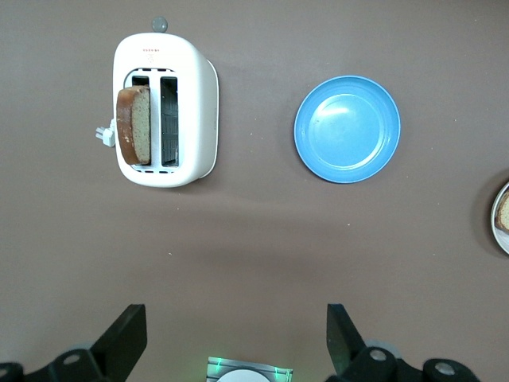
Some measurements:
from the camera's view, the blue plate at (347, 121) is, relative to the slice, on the right.
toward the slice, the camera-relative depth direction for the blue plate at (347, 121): closer
